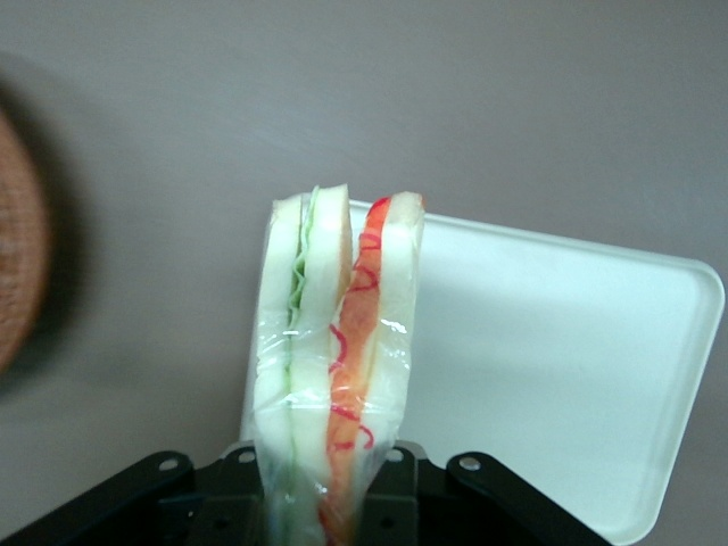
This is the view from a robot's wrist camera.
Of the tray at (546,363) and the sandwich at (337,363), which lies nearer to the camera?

sandwich

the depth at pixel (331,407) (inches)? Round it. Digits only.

4

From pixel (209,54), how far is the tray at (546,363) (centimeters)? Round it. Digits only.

37

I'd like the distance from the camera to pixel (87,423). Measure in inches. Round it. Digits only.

15

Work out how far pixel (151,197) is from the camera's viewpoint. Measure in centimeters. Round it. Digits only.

34

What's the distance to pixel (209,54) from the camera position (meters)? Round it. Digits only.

0.33

